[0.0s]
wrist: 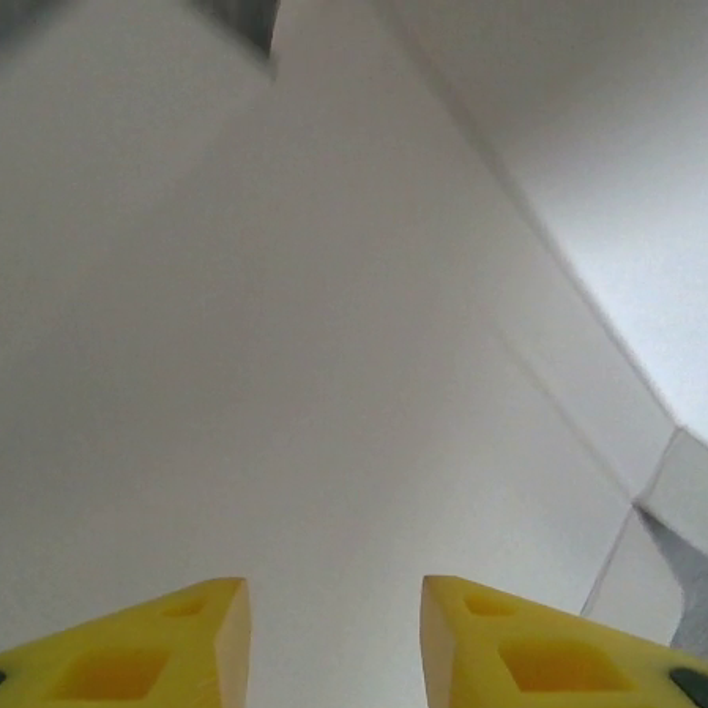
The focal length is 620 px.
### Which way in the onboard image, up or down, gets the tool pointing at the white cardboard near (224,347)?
up

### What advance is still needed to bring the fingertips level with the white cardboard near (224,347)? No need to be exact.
6 centimetres

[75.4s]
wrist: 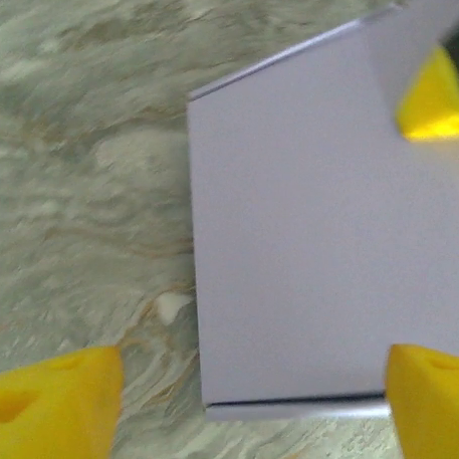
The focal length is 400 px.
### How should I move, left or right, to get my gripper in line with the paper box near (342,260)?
right

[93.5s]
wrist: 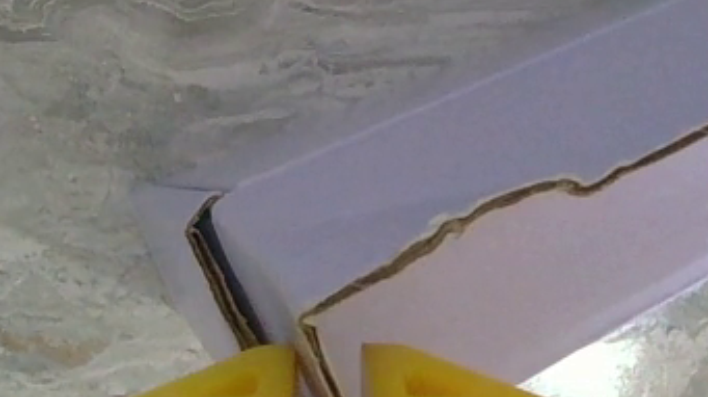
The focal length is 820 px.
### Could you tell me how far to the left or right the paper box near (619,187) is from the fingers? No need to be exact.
right by 4 centimetres

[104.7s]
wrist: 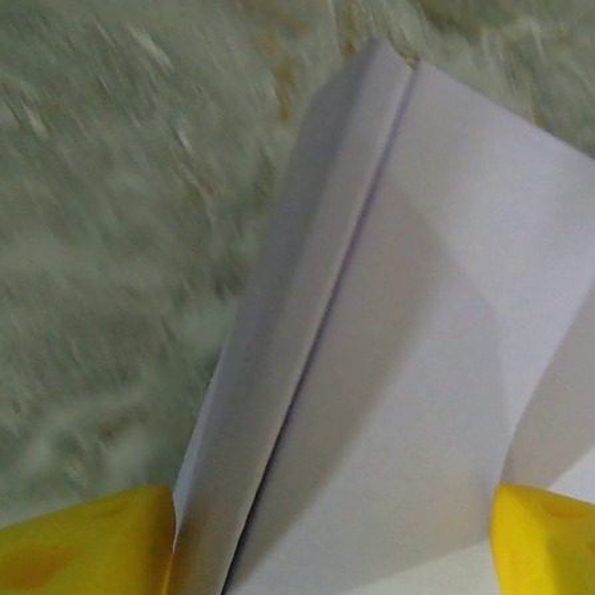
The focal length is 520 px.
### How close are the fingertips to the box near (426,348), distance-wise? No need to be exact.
4 centimetres

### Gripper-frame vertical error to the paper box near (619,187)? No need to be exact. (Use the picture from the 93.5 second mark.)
up by 1 centimetre

